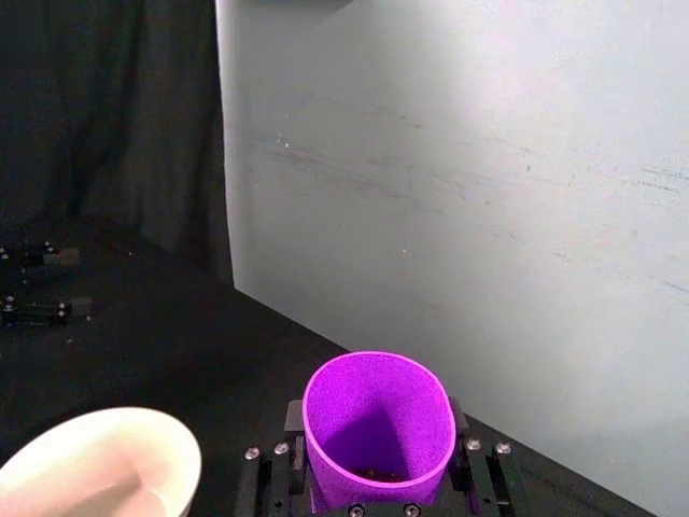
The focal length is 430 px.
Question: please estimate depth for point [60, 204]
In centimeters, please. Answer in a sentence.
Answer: In camera coordinates, point [60, 204] has a depth of 86 cm.

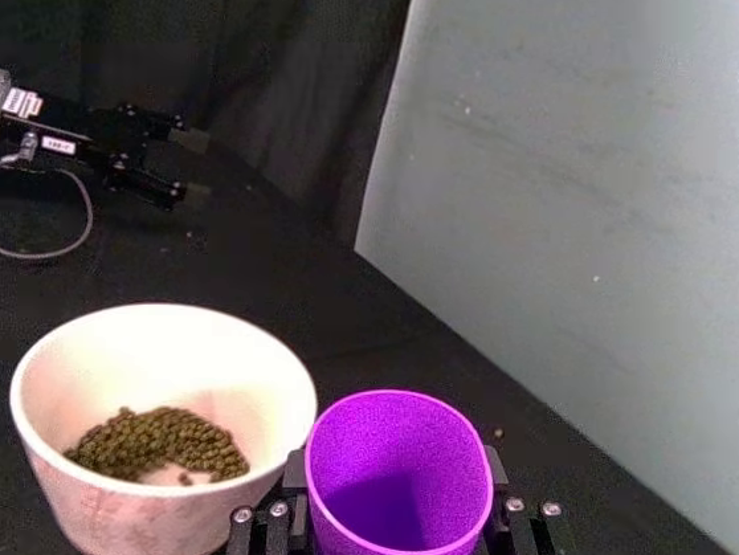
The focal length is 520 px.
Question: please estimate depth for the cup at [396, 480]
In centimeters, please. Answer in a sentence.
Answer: In camera coordinates, the cup at [396, 480] has a depth of 16 cm.

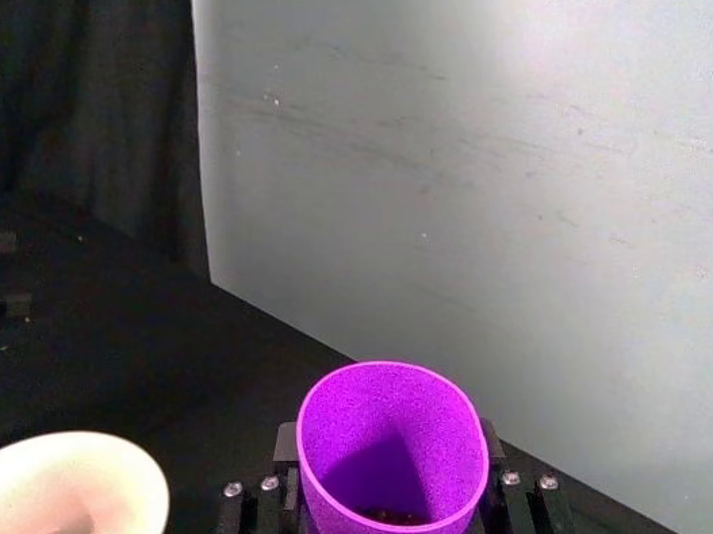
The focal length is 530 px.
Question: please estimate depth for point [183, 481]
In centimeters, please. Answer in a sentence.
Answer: In camera coordinates, point [183, 481] has a depth of 43 cm.

